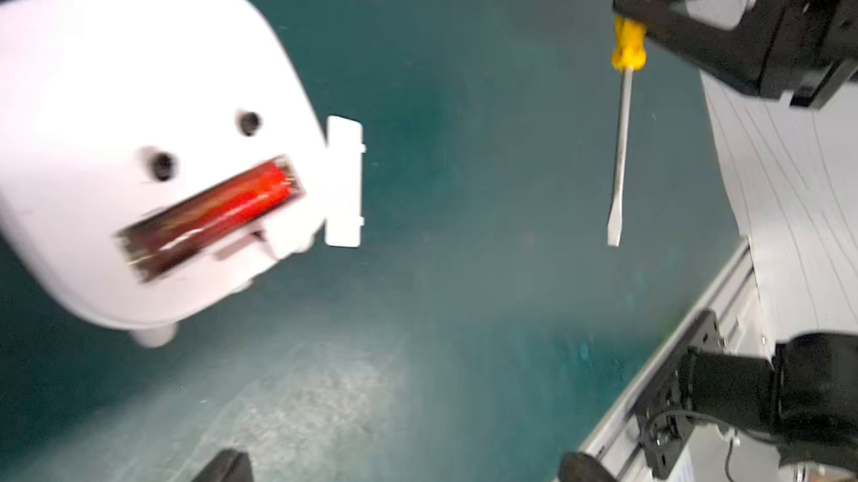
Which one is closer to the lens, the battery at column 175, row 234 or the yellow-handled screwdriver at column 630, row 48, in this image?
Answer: the battery
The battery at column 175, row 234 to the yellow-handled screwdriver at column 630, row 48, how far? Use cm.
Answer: roughly 24.1 cm
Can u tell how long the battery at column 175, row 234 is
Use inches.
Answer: roughly 2.1 in
